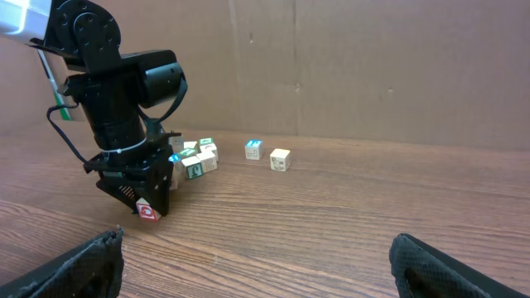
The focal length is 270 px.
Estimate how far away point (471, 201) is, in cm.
38.4
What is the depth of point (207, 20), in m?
0.61
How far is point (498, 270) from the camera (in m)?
0.28
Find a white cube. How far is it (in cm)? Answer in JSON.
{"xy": [280, 156], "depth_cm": 49.2}
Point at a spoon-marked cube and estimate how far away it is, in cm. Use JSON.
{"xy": [192, 164], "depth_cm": 49.3}
